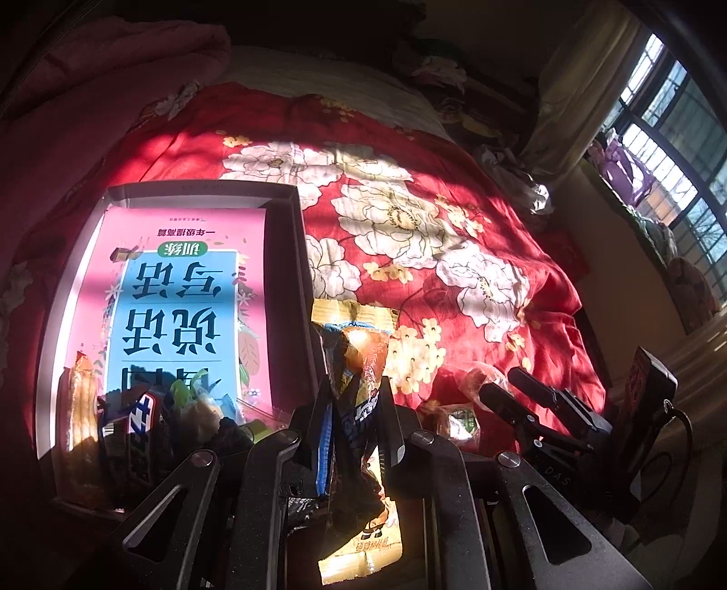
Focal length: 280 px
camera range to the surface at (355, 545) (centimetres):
14.4
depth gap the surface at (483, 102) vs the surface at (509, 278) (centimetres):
85.4
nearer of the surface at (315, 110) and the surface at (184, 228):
surface at (184, 228)
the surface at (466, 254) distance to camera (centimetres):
30.9
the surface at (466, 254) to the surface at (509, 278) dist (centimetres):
6.6
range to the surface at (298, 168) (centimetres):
32.5
